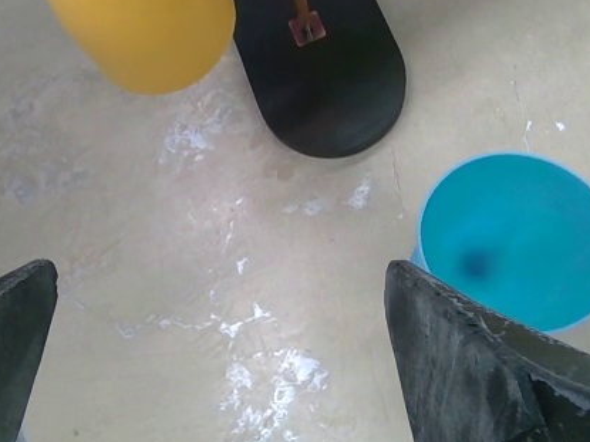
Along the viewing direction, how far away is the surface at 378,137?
Roughly 43.1 centimeters.
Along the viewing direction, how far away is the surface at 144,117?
Roughly 47.6 centimeters.
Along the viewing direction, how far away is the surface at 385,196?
Roughly 43.4 centimeters.
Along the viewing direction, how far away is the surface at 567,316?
Roughly 25.4 centimeters.
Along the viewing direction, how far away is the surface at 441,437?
Roughly 11.3 centimeters.
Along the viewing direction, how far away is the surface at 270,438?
Roughly 41.5 centimeters.
